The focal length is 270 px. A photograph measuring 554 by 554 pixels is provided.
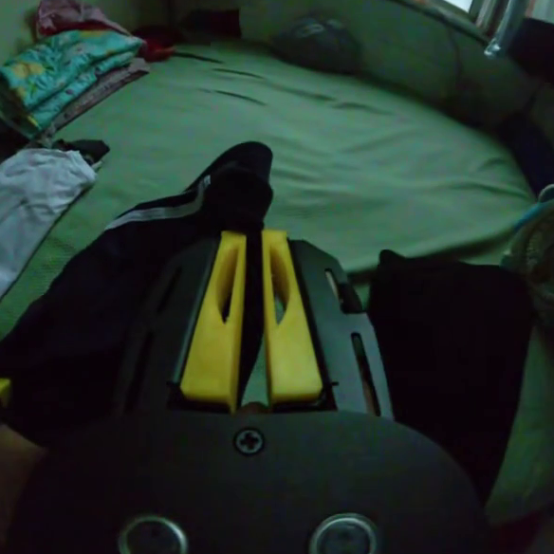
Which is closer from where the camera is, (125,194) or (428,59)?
(125,194)

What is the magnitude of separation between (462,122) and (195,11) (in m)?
1.693

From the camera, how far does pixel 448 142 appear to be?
2.809 feet

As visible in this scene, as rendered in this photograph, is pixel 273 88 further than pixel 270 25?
No

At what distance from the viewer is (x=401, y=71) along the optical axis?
3.502 ft

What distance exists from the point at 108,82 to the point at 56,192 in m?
0.605

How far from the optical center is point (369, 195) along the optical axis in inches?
23.10

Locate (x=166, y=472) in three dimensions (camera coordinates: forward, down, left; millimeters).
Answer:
(43, 40, 21)

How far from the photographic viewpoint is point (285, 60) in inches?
40.81

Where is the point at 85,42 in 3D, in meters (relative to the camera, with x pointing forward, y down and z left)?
(0.537, -0.811, 0.676)

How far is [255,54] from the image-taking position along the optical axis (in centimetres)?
102.5

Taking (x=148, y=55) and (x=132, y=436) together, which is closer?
(x=132, y=436)

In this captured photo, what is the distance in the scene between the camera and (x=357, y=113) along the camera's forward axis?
0.839m

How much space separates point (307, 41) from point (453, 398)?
4.697ft

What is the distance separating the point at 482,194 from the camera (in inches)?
27.89

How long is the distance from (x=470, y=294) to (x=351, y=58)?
1.319 m

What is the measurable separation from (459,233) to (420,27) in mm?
1187

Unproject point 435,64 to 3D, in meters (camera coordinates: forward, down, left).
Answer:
(0.961, -1.073, -0.872)

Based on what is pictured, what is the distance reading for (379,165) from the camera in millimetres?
674

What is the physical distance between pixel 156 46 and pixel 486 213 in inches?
58.18

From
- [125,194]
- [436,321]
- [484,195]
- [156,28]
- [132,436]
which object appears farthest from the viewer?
[156,28]

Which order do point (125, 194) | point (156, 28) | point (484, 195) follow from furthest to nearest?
point (156, 28) > point (484, 195) > point (125, 194)

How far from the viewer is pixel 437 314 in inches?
12.68
